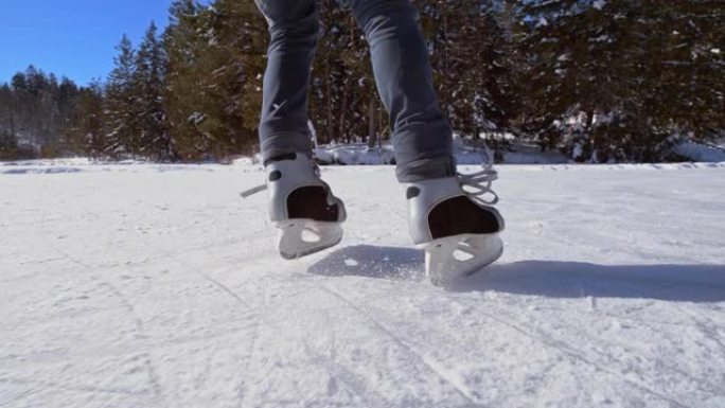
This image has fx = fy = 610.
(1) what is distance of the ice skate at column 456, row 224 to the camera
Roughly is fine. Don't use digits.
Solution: five feet
